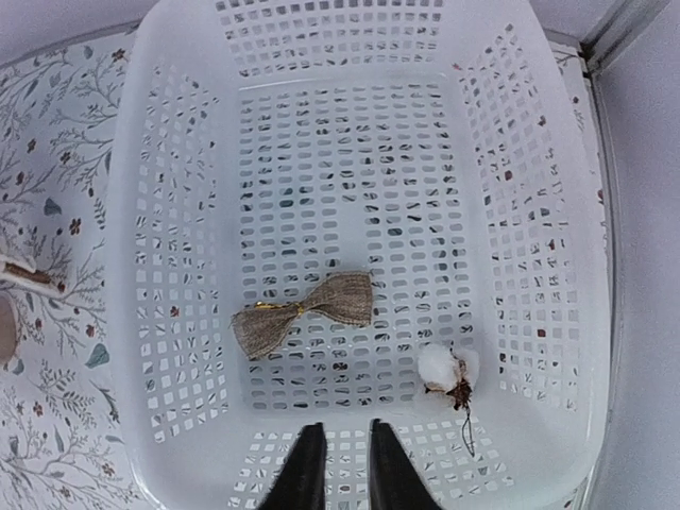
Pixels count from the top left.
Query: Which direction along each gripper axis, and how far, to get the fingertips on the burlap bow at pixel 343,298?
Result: 1 mm to the right, then 49 mm down, then 154 mm forward
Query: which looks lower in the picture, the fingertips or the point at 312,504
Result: the point at 312,504
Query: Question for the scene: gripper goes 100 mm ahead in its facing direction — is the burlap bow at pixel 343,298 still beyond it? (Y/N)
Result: Y
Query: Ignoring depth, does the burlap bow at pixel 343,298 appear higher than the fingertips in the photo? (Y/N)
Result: Y
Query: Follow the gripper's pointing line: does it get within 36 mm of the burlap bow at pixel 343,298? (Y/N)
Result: N
